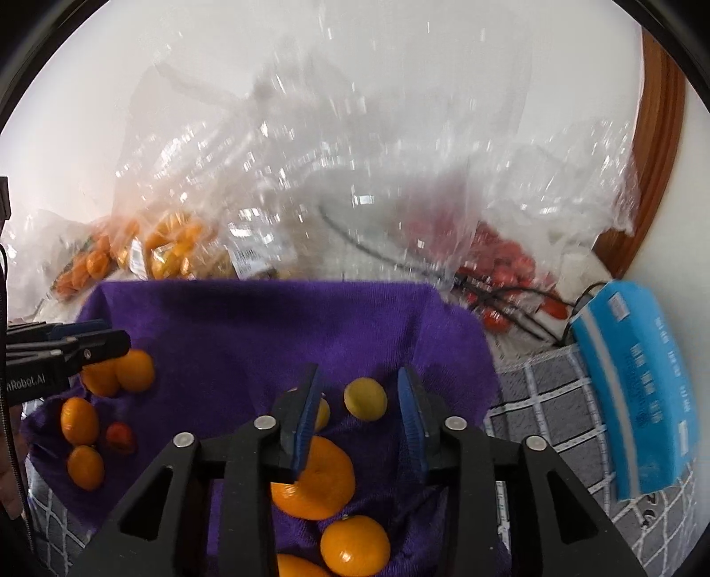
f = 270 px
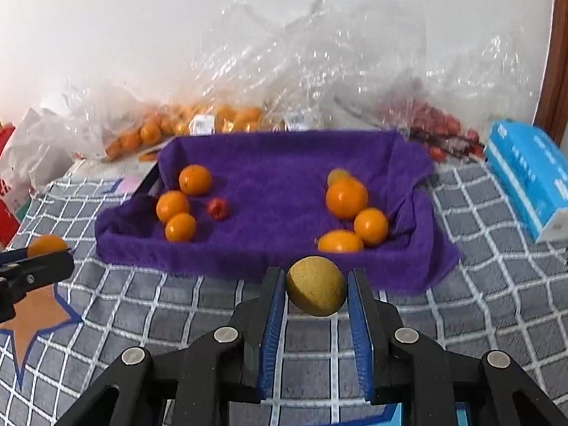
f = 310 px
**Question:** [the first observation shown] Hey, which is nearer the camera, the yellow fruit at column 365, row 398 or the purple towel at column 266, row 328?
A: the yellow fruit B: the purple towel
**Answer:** A

